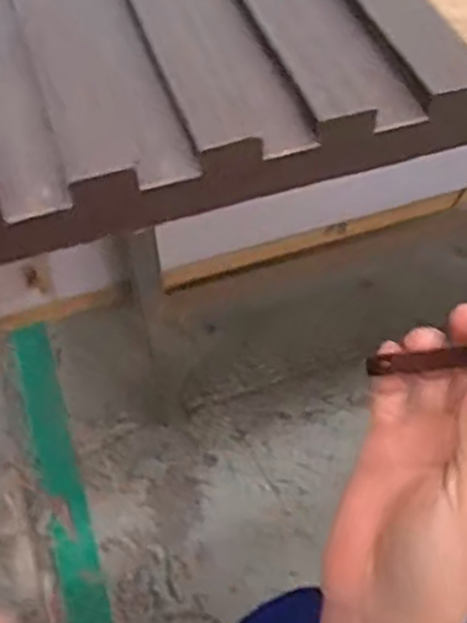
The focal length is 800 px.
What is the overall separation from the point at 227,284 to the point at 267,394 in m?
0.266

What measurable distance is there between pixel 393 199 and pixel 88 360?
49.8 cm

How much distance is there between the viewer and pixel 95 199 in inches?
9.59

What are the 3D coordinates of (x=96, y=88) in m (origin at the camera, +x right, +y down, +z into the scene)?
(-0.046, -0.075, 0.270)

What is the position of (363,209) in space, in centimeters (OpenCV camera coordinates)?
(15.3, -11.9, 91.9)

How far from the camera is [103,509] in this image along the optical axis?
101.9 cm

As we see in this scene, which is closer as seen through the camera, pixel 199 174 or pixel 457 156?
pixel 199 174

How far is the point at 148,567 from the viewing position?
3.205 ft

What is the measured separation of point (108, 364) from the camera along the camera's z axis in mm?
1158

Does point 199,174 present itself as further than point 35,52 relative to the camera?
No

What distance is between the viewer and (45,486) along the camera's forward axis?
40.92 inches

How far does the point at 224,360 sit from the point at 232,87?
89.3 centimetres

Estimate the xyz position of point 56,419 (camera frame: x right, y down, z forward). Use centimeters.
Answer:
(-23.3, 14.2, 109.4)

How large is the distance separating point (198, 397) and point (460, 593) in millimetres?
853

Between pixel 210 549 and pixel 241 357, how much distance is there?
0.921ft

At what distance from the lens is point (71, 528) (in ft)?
3.300

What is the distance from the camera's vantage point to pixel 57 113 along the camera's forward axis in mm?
261

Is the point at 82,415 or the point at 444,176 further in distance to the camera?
the point at 82,415

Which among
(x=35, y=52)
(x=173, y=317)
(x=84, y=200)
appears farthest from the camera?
(x=173, y=317)

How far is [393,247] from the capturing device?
998 mm

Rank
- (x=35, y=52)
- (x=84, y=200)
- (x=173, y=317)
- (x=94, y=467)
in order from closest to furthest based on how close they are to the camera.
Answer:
1. (x=84, y=200)
2. (x=35, y=52)
3. (x=173, y=317)
4. (x=94, y=467)

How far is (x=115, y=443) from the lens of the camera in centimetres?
107.5

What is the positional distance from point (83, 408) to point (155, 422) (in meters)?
0.106
